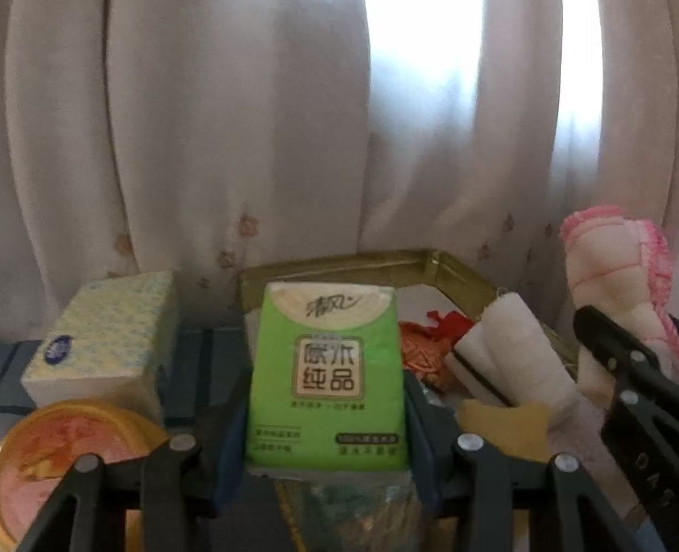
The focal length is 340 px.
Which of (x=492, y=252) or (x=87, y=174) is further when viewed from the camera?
(x=492, y=252)

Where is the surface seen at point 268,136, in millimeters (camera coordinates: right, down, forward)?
(-49, -98, 219)

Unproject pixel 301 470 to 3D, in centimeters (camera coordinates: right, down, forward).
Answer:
(-1.1, 5.6, 8.5)

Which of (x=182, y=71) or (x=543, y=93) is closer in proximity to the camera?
(x=182, y=71)

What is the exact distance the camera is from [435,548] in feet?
0.322

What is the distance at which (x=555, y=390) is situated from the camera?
0.135m

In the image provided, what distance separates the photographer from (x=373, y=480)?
92 millimetres

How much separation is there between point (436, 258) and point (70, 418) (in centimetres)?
31.6

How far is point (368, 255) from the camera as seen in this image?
0.303m

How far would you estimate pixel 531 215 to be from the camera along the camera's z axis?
29.5cm

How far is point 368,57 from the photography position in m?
0.204

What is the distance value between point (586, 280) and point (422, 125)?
17.4cm

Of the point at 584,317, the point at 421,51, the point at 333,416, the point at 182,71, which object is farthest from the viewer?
the point at 421,51

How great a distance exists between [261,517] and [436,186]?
27.2 centimetres

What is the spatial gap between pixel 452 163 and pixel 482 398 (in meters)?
0.190

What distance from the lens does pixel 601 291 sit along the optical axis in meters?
0.119

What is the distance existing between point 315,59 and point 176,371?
0.807 ft

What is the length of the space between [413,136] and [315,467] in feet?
0.790

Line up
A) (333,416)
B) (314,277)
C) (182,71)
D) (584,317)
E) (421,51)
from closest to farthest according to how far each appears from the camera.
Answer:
1. (333,416)
2. (584,317)
3. (182,71)
4. (421,51)
5. (314,277)

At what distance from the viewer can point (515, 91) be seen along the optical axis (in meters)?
0.221

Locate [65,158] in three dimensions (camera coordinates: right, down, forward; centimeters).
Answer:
(-20.1, -9.2, 17.7)

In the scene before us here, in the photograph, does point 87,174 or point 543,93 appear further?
point 543,93

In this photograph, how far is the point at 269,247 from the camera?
0.269 meters
